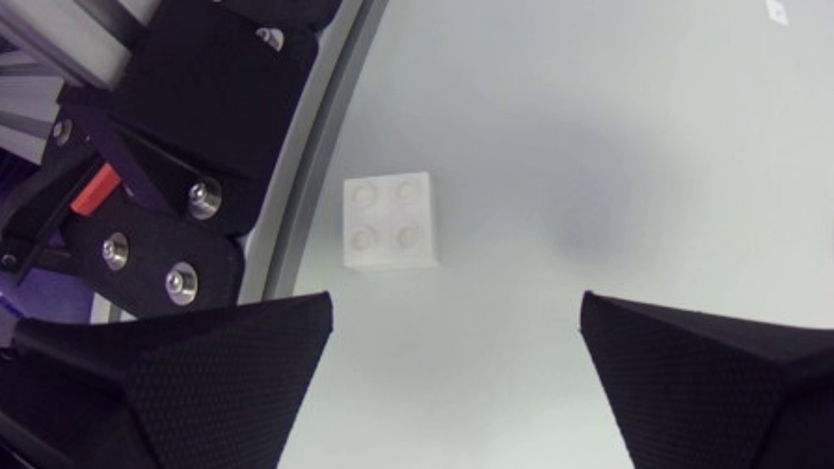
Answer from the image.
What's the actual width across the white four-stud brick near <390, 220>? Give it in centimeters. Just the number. 3.2
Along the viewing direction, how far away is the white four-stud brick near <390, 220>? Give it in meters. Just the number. 0.145
